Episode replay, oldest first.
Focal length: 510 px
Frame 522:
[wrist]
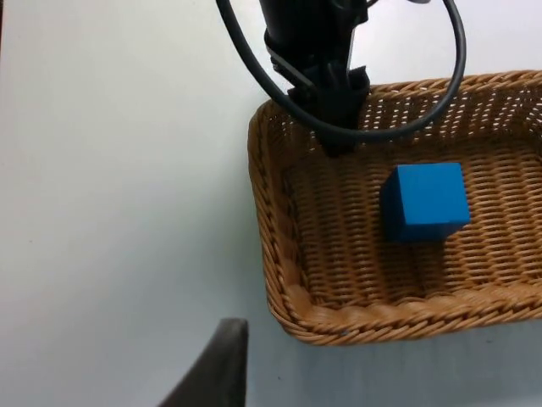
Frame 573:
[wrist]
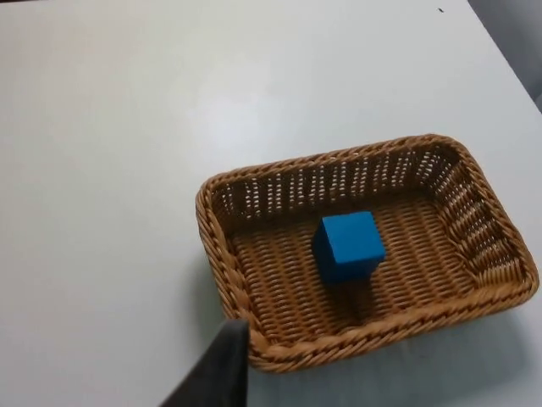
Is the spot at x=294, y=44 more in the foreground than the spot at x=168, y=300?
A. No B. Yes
A. No
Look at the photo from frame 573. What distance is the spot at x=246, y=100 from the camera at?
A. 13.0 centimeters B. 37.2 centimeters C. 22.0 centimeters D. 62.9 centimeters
D. 62.9 centimeters
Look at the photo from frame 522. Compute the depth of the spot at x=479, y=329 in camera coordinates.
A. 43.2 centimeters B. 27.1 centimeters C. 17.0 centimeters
A. 43.2 centimeters
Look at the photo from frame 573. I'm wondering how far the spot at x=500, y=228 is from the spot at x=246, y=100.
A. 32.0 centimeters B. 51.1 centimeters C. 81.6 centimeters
A. 32.0 centimeters
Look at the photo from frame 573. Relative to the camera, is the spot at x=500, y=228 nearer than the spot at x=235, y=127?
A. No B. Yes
B. Yes
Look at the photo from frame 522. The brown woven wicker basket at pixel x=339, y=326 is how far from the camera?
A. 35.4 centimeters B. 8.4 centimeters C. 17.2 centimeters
A. 35.4 centimeters
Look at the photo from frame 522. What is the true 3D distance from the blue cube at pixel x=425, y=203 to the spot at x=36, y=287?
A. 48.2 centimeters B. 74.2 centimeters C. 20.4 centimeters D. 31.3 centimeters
D. 31.3 centimeters
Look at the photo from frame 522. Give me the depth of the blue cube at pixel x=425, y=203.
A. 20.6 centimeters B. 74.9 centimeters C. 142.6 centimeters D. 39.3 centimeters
D. 39.3 centimeters
